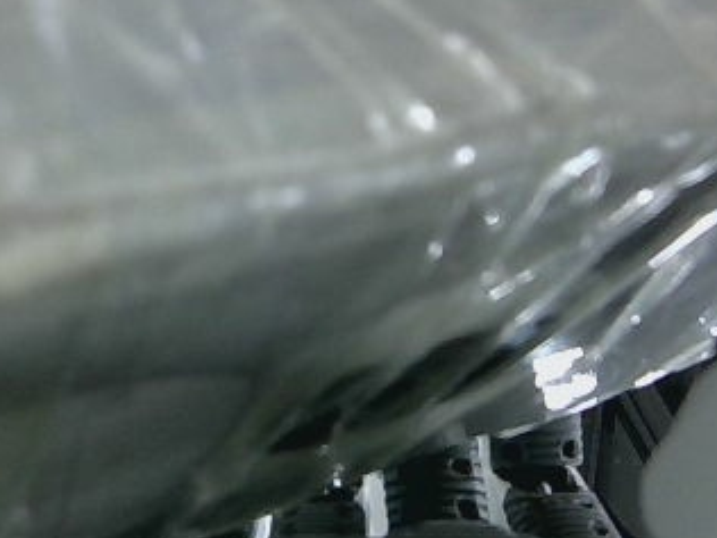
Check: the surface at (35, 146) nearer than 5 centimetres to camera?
no

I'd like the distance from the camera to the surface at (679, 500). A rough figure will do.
about 11 centimetres

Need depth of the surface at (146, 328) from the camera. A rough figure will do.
about 10 centimetres

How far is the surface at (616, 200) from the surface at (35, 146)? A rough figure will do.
about 7 centimetres

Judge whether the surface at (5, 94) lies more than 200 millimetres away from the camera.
no

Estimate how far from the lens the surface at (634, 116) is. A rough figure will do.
about 12 centimetres

